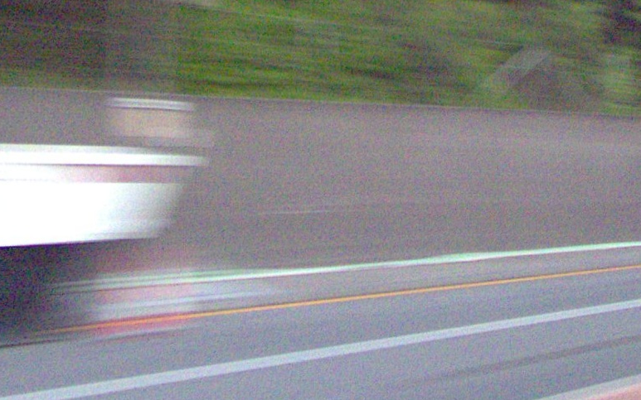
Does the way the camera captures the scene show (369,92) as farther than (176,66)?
Yes

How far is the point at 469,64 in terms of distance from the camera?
51.9 feet

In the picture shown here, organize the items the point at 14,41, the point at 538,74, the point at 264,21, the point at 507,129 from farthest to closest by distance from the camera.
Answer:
1. the point at 538,74
2. the point at 264,21
3. the point at 507,129
4. the point at 14,41

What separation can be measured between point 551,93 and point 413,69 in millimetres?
4230

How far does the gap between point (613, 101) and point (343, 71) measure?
5.73 metres

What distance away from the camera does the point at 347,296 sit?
9.57 metres

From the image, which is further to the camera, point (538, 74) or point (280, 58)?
point (538, 74)

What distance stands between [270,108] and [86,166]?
397 centimetres

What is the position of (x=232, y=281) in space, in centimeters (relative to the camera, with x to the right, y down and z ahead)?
(-98, 91, 999)

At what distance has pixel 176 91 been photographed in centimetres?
1224

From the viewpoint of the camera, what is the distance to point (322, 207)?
11192 millimetres

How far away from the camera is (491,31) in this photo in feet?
54.5

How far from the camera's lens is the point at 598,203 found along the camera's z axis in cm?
1404

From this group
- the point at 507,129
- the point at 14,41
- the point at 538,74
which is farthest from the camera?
the point at 538,74

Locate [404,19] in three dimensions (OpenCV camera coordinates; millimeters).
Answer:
(1597, -3273, 15337)

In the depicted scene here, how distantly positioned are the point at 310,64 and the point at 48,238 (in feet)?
22.6

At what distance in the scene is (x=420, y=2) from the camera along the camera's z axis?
15217 millimetres

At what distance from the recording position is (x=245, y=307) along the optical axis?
351 inches

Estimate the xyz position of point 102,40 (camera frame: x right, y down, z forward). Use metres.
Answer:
(-3.18, -2.30, 12.91)

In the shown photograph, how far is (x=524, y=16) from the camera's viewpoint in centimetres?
1885

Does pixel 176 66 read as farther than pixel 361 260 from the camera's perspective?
Yes

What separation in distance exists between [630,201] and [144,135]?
8907 millimetres

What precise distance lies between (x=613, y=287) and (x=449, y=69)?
6.14 m
